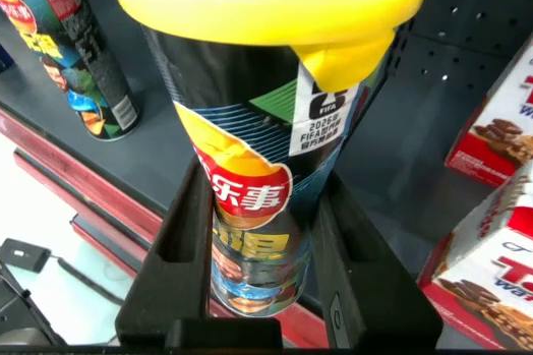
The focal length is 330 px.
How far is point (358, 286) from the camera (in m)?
0.075
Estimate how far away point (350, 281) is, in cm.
7.6
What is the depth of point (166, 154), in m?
0.361
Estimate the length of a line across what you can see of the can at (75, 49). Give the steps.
Physical size ≈ 6.0 cm
Edge pixels: (46, 70), (101, 31)
Size in the image = √((101 - 46)² + (70 - 31)²) = 67 px
